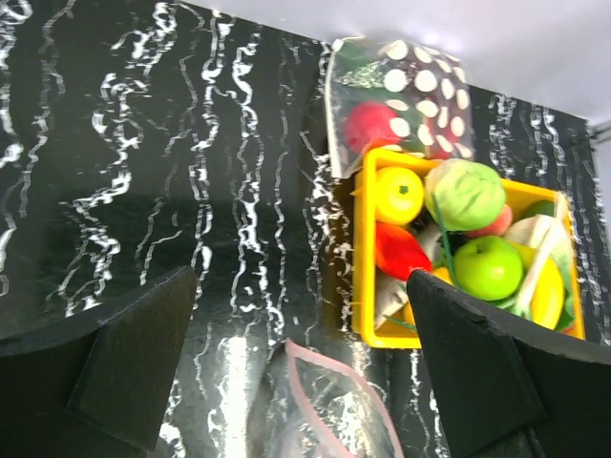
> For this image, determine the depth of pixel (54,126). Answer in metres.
That's 0.405 metres.
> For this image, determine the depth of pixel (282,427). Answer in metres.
That's 0.416 metres.
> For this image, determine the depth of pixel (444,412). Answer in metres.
That's 0.112 metres.
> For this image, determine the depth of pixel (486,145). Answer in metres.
That's 0.645 metres.
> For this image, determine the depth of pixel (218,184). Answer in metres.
That's 0.458 metres.
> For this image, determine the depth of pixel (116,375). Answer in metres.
That's 0.089 metres.
